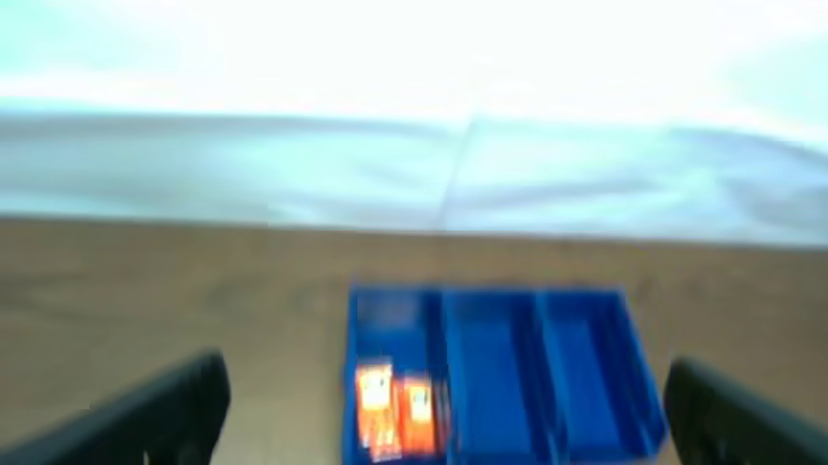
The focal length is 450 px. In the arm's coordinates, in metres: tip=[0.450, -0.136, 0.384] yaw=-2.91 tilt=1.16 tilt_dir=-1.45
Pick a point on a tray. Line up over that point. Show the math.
Tray: at (488, 380)
Going straight down, the gripper lands: below the image
Error right in the image ≈ 0.132 m
Error up in the image ≈ 0.140 m
Image right, in the arm's axes = (cos(yaw), sin(yaw)) = (cos(-2.91), sin(-2.91)) = (-0.973, -0.230)
Image up, in the arm's axes = (-sin(yaw), cos(yaw)) = (0.230, -0.973)
Move = error right · image right + error up · image up = 0.132 · (-0.973, -0.230) + 0.140 · (0.230, -0.973) = (-0.096, -0.167) m
Goal = tip + move = (0.450, -0.136) + (-0.096, -0.167) = (0.354, -0.303) m
Distance to move = √((-0.096)² + (-0.167)²) = 0.193 m
Lined up before the move (within 0.02 m)? 0.193 ≥ 0.02, so no
